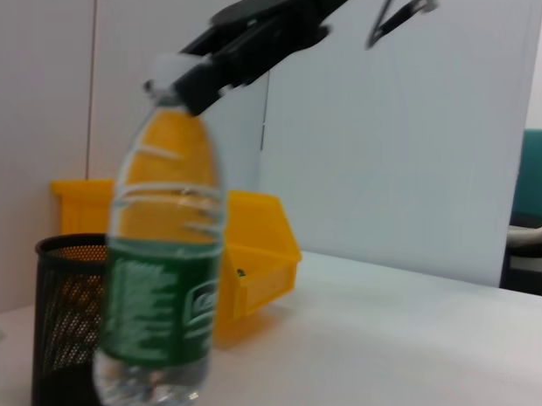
Depth of the yellow bin @ (x=256, y=257) from the viewer? Roughly is fine. Tell me briefly.
About 57 centimetres from the camera.
How far is the pen holder @ (x=62, y=319) from me, looking through this camera? Roughly is fine. Tell me briefly.
31 centimetres, roughly.
Give an estimate of the distance between the yellow bin @ (x=256, y=257) and the pen holder @ (x=62, y=319). Roughly is fine. Tell me briefly.
Looks like 28 centimetres.
How far is pixel (x=298, y=394) from where the picture was taken? Roughly is fine. Tell me briefly.
Looks like 39 centimetres.
Pick the farther one: pixel (x=246, y=244) or pixel (x=420, y=264). Tell me briefly.
Pixel (x=420, y=264) is further away.
Let me know whether pixel (x=277, y=279) is farther from the camera than 30 centimetres. (yes/no)
Yes.
Is pixel (x=538, y=261) less than 100 centimetres away from where the picture was taken? (yes/no)
No.
What's the z-distance of pixel (x=510, y=110) from the camera? Roughly is fine. Tell me briefly.
Close to 77 centimetres.
